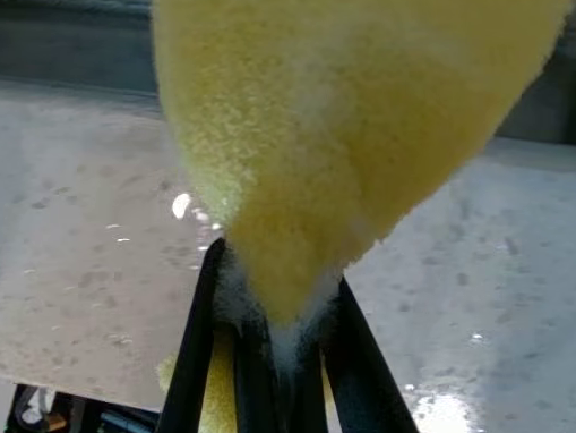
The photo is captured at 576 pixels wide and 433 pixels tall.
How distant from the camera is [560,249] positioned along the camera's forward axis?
0.697 ft

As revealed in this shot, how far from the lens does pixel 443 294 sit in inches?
8.68

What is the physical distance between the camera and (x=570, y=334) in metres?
0.218

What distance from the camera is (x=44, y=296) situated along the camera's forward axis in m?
0.237

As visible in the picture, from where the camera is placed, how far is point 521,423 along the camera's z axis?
22.7 cm

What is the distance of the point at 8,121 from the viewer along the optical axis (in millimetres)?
221

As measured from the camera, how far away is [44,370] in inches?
9.66

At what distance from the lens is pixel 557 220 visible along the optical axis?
0.211m
